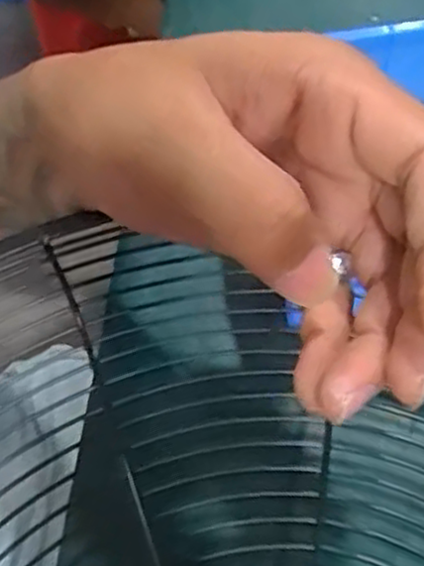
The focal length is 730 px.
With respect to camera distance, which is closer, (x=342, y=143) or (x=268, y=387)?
(x=342, y=143)

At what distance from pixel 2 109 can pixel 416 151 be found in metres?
0.17

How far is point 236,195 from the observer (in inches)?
7.18

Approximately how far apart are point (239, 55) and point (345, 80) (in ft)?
0.10

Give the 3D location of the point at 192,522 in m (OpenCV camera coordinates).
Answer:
(-0.008, 0.101, 0.317)

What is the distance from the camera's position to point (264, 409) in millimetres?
335

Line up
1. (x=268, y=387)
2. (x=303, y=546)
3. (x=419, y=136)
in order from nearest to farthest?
(x=419, y=136)
(x=303, y=546)
(x=268, y=387)

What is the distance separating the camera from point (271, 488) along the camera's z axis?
31.9 cm

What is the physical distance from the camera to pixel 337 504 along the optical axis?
310mm

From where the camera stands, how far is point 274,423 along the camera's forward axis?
1.086 ft

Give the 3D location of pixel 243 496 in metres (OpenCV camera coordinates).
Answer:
(0.014, 0.091, 0.320)

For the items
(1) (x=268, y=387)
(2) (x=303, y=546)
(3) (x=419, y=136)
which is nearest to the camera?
(3) (x=419, y=136)

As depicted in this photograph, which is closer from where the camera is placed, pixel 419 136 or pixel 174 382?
pixel 419 136

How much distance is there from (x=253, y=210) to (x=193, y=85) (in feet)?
0.13

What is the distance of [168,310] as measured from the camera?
359mm

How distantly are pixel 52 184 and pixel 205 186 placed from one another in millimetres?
104

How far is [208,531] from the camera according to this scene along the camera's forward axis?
1.033 ft

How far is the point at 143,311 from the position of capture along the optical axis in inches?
14.19

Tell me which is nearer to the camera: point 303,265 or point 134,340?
point 303,265

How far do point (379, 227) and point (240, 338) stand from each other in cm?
14.5

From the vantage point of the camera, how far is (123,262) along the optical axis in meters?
0.37

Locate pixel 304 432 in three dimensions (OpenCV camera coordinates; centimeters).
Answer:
(4.1, 6.6, 32.6)

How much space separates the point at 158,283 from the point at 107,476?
0.09m
